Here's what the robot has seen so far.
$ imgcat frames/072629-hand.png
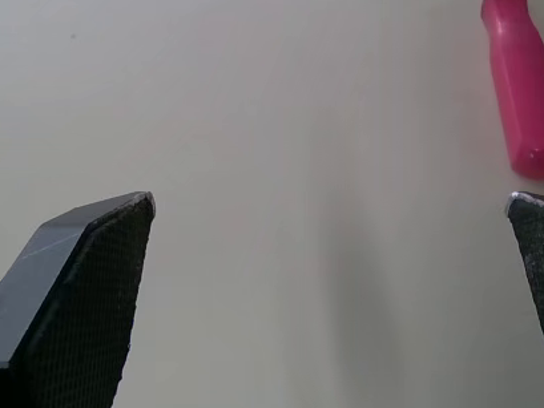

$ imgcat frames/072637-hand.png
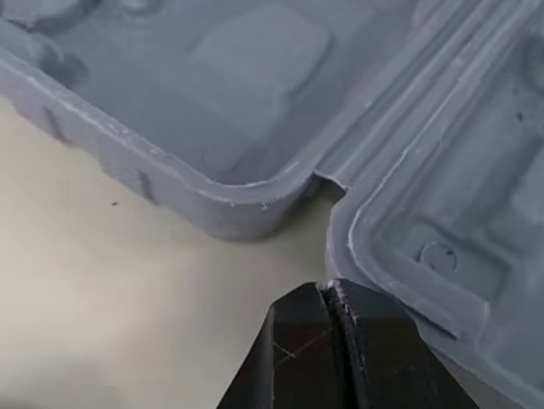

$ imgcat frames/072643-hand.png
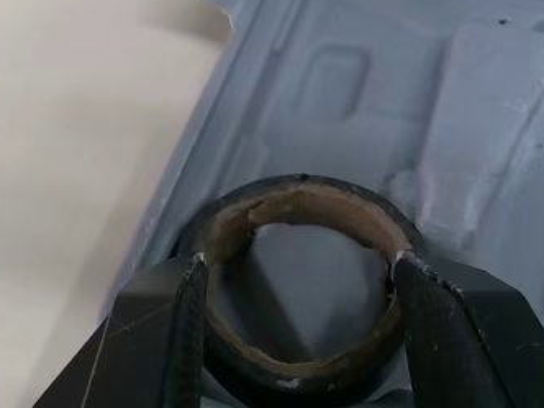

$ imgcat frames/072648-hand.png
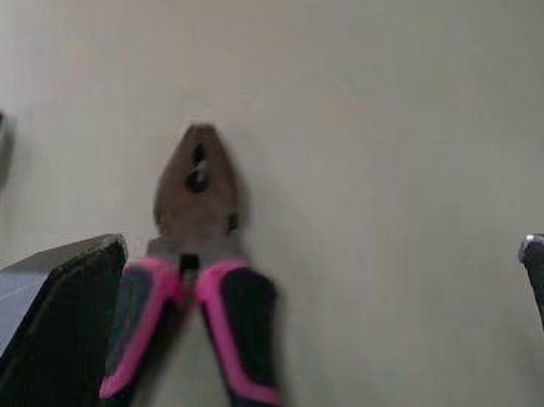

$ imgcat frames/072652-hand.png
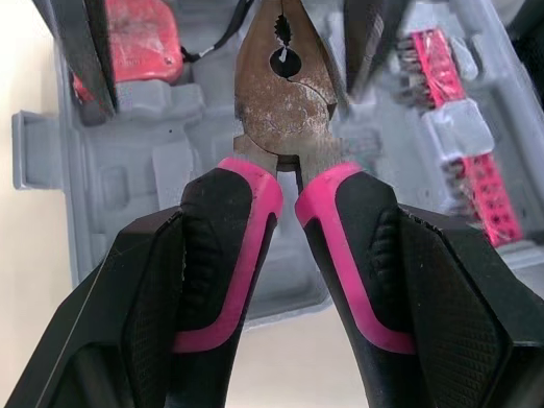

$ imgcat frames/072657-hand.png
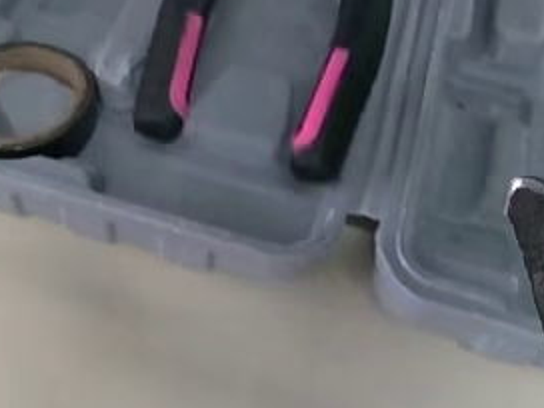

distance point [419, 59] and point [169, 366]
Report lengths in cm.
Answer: 10.8 cm
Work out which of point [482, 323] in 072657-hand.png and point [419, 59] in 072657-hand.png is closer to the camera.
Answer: point [482, 323] in 072657-hand.png
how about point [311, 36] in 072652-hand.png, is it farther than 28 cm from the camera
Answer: no
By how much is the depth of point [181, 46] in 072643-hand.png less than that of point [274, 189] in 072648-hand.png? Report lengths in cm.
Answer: 4.5 cm
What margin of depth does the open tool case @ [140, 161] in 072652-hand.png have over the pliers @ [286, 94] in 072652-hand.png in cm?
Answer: 10.6 cm
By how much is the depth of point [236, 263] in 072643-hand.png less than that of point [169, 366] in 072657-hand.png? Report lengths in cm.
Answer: 6.5 cm
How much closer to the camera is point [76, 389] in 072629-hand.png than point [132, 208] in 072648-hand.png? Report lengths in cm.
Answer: 12.5 cm
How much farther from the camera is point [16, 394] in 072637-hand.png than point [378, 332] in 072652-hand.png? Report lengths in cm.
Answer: 3.0 cm
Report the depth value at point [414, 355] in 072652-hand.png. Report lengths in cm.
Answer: 7.6 cm
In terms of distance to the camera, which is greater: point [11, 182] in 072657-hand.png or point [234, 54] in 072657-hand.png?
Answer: point [234, 54] in 072657-hand.png
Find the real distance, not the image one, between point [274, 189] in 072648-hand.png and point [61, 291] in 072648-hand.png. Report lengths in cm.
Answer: 13.1 cm
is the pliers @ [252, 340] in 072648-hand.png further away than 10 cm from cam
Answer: yes
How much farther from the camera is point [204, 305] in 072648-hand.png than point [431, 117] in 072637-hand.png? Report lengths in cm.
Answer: 3.5 cm
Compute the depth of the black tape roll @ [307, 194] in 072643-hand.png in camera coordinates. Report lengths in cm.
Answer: 11.8 cm
